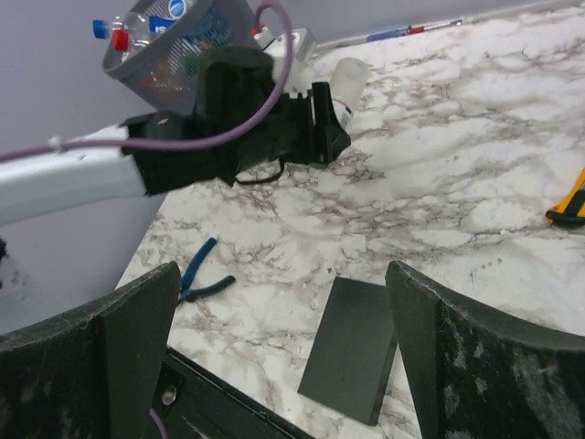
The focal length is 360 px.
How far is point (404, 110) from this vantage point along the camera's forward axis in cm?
60.8

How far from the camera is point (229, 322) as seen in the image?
1.937 ft

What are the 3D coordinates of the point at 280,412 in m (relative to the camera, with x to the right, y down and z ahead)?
(-0.020, 0.253, 0.475)

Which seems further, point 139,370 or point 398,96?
point 398,96

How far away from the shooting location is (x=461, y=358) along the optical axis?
80mm

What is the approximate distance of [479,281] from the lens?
422mm

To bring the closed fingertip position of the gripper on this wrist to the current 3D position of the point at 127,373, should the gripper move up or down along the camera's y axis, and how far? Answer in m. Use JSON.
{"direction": "down", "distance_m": 0.025}

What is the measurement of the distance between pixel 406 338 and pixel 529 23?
2.136 feet

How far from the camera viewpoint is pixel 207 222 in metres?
0.742

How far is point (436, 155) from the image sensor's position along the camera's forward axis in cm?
53.4

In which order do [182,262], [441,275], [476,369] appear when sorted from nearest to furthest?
[476,369], [441,275], [182,262]

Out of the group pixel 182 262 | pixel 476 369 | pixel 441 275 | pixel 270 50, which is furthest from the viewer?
pixel 182 262

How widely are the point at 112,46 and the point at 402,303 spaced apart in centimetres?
65.7

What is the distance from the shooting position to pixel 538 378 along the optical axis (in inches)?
2.13

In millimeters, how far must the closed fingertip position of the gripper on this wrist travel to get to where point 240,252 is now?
512

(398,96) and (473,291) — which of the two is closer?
(473,291)

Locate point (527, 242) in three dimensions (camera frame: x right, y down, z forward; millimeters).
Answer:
(271, 24, 413)

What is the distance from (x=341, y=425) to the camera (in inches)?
16.80

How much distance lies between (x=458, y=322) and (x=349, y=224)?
477mm

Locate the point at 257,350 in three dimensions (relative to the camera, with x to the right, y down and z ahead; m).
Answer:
(-0.057, 0.193, 0.537)

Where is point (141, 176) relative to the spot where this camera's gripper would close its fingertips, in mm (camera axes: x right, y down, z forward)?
(-141, -63, 190)

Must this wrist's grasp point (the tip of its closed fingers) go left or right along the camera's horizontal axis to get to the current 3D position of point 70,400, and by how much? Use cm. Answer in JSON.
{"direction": "left", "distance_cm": 4.4}

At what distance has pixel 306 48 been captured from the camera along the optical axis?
1.329 ft

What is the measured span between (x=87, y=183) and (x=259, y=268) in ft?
1.090

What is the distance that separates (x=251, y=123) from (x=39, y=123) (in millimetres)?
587

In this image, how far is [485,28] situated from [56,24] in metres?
0.803

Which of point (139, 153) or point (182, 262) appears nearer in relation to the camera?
point (139, 153)
